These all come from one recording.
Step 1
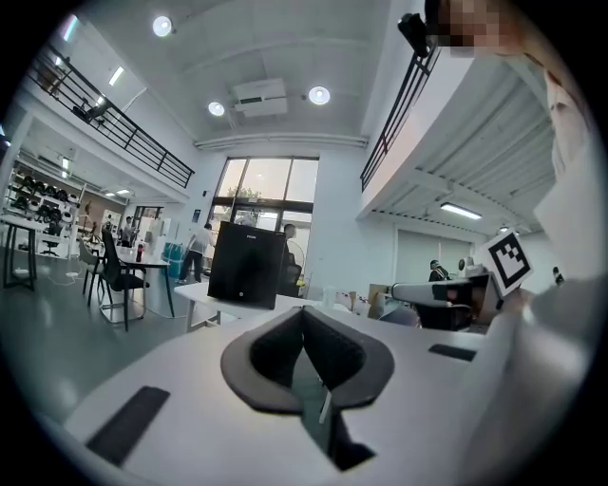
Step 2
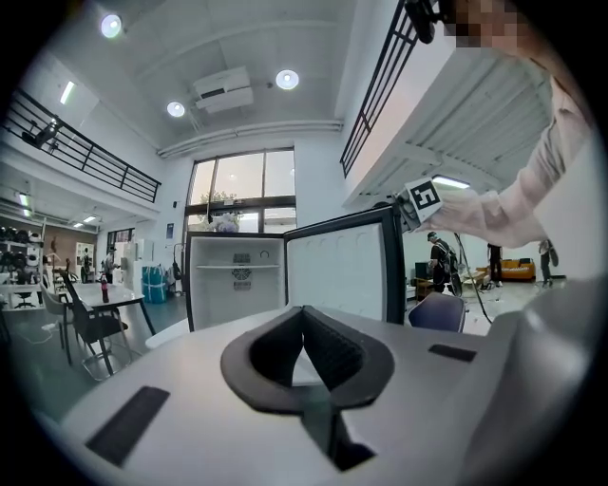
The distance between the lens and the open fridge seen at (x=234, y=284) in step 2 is 1.6 feet.
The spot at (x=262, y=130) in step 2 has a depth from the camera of 11.6 feet.
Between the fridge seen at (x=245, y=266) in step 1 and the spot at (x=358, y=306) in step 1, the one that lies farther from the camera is the spot at (x=358, y=306) in step 1.
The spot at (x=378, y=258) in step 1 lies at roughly 11.5 feet from the camera.
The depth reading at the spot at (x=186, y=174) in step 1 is 13.6 feet.
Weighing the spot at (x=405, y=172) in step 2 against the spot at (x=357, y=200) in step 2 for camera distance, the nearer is the spot at (x=405, y=172) in step 2.
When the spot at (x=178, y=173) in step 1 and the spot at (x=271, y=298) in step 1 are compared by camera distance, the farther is the spot at (x=178, y=173) in step 1.
